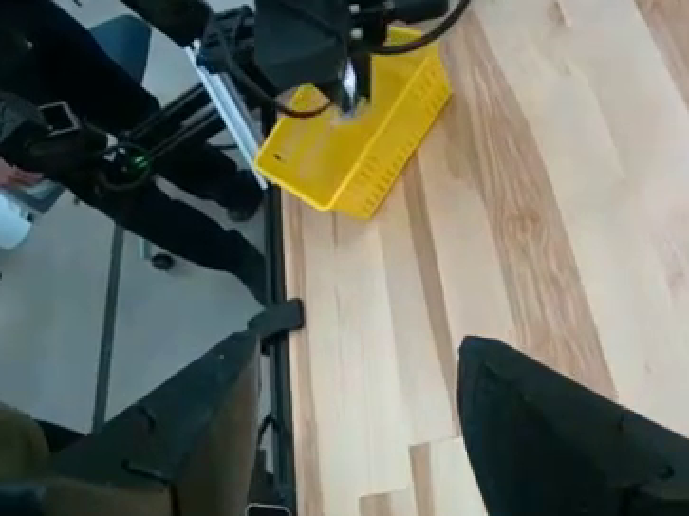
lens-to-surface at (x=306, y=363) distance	1.6 ft.
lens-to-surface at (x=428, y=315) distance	1.4 ft.
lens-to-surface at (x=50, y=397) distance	7.2 ft.
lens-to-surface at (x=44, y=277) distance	8.3 ft.
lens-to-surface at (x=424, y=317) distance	1.4 ft.
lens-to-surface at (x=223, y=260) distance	5.5 ft.
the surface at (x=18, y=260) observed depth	9.0 ft.
